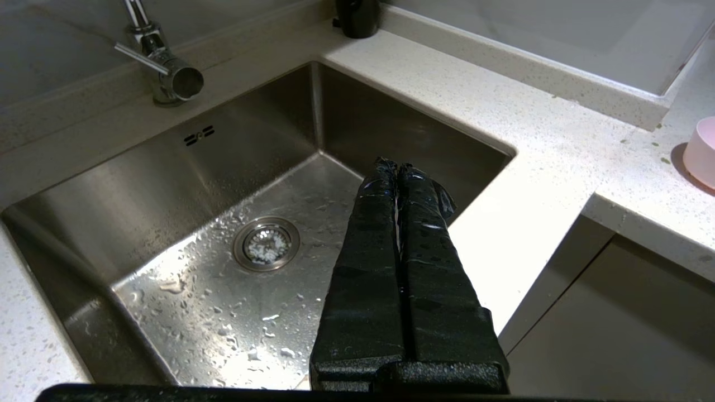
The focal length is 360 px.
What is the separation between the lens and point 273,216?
0.681 metres

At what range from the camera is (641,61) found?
19.18 inches

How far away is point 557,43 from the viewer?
543 mm

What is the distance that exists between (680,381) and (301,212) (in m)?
0.637

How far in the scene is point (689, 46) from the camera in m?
0.449

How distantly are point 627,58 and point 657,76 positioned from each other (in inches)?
1.74

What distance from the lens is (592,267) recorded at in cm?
51.5

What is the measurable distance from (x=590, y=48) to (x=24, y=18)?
73.3 cm

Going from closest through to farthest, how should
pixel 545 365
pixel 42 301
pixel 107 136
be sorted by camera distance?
pixel 42 301, pixel 107 136, pixel 545 365

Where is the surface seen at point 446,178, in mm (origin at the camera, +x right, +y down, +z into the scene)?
(145, -47, 597)

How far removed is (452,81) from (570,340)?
19.17 inches

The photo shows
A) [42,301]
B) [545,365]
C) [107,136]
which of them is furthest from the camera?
[545,365]

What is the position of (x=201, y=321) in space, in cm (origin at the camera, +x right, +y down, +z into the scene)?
(-23.3, 17.0, 54.8)

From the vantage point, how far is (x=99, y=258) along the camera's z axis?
541mm

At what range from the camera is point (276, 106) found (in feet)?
2.127

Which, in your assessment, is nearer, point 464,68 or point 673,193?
point 673,193

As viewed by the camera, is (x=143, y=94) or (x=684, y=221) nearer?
(x=684, y=221)

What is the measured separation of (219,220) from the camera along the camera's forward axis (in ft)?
2.193

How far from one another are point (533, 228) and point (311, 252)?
0.360m

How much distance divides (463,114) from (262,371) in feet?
1.521

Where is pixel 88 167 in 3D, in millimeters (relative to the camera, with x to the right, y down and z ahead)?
(-348, -53, 471)

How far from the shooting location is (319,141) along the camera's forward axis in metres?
0.777

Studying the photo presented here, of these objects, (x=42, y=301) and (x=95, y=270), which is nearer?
(x=42, y=301)
